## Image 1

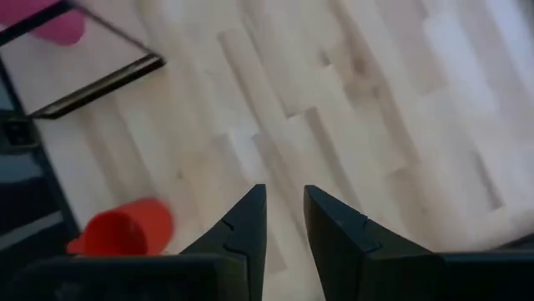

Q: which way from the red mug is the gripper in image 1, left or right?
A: right
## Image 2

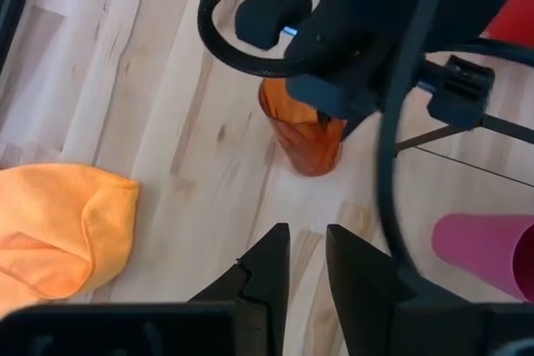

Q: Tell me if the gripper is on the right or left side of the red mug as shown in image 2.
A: left
